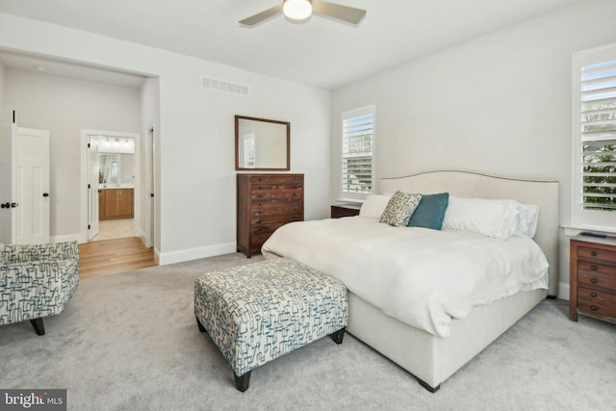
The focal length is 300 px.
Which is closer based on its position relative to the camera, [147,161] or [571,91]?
[571,91]

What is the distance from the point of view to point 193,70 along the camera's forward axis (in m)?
4.21

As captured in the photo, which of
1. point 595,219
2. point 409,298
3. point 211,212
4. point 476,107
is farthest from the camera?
point 211,212

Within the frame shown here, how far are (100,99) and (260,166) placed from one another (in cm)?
335

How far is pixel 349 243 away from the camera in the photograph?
2363 millimetres

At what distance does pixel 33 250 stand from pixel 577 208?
195 inches

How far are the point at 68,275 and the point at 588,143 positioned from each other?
4595mm

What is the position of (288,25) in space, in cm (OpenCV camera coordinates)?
(-22, -196, 330)

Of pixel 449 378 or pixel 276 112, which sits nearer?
pixel 449 378

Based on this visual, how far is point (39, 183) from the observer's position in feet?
16.3

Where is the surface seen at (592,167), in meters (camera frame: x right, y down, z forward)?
(2.57, -0.34, 2.73)

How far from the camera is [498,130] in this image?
3355 millimetres

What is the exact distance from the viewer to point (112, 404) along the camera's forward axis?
1.59m

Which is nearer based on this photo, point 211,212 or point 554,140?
point 554,140

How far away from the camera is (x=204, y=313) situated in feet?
6.86

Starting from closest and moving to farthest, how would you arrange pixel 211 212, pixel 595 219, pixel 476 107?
pixel 595 219, pixel 476 107, pixel 211 212

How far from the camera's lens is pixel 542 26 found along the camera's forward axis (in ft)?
9.86

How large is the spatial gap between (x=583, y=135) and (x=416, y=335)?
2562mm

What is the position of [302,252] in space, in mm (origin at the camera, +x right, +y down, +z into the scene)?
(-46, 414, 2650)

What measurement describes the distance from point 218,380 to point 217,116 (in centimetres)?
363

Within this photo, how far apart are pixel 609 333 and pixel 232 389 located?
9.16 ft

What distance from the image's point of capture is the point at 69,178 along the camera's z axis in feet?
17.5

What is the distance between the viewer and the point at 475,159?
3572 mm
